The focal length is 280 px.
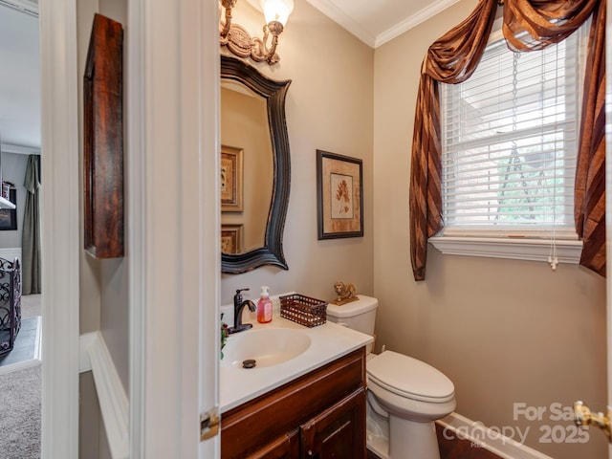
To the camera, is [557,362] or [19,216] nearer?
[557,362]

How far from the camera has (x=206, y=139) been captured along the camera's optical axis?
50 cm

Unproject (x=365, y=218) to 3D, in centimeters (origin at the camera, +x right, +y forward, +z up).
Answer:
(43, 207, 8)

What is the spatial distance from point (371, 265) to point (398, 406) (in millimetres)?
964

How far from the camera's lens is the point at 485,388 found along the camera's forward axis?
162cm

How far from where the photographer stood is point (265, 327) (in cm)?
134

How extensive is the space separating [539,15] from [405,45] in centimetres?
77

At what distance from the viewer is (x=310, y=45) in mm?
1701

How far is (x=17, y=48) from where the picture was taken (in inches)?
80.7

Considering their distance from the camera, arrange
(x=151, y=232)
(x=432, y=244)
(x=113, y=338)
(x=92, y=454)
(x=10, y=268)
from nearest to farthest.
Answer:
(x=151, y=232) < (x=113, y=338) < (x=92, y=454) < (x=432, y=244) < (x=10, y=268)

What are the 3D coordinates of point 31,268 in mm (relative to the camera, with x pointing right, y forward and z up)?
(-5033, 5199, -709)

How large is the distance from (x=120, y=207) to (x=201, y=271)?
0.25 meters

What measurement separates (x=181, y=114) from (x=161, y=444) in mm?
555

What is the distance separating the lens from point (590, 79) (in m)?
1.21

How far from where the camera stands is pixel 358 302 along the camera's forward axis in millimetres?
1747

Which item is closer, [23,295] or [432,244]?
[432,244]

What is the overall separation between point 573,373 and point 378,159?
159 cm

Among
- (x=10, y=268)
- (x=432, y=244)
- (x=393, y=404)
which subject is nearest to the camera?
(x=393, y=404)

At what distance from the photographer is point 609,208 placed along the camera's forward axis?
23.5 inches

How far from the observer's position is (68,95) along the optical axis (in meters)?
0.85

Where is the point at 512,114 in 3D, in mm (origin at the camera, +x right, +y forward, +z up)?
(1110, 1530, 621)

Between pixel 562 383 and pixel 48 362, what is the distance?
212 centimetres

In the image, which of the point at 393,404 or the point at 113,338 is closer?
the point at 113,338
